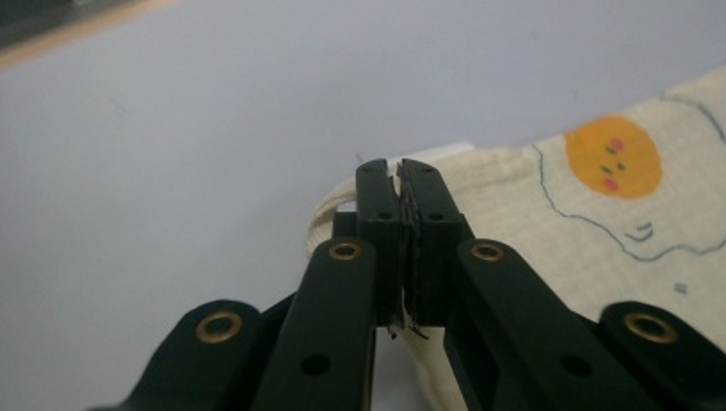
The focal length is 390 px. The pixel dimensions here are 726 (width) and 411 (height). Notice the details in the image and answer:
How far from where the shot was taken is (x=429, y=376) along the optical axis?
0.106 metres

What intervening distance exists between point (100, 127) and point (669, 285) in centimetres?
21.3

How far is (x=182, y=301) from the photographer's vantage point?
0.126 meters

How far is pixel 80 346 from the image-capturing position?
0.120 metres

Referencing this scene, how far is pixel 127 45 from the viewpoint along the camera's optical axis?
0.598ft

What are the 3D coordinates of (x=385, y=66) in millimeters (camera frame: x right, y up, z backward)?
(10, 63, -173)

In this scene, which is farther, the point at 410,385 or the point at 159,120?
the point at 159,120

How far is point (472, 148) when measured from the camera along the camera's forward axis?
0.152 m

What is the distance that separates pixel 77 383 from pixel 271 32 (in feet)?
0.519

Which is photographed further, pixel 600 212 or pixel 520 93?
pixel 520 93

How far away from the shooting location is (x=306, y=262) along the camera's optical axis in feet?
0.434

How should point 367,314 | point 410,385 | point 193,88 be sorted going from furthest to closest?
point 193,88, point 410,385, point 367,314

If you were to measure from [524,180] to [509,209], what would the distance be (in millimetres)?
14

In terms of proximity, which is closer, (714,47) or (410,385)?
(410,385)

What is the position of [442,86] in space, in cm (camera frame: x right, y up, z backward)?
(3.5, 5.2, -16.7)

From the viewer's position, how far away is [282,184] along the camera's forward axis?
0.481 feet

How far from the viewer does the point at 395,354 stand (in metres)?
0.106

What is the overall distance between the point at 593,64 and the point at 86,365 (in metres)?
0.223

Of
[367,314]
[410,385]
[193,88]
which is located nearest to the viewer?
[367,314]

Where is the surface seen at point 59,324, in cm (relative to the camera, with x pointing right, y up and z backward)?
(-9.6, -3.8, -12.3)

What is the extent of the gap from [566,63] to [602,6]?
0.145 ft

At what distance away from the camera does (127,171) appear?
15.0cm

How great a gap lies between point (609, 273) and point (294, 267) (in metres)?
0.100
